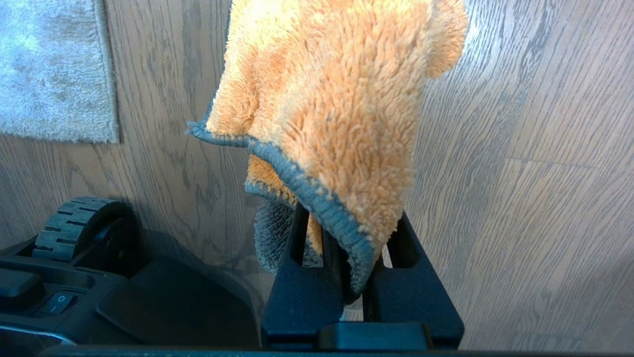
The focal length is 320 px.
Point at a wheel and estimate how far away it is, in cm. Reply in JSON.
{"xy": [82, 216], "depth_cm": 41.0}
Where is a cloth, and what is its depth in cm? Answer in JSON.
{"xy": [58, 100], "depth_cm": 41.4}
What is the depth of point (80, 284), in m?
0.35
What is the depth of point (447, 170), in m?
0.44
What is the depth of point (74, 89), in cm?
41.1
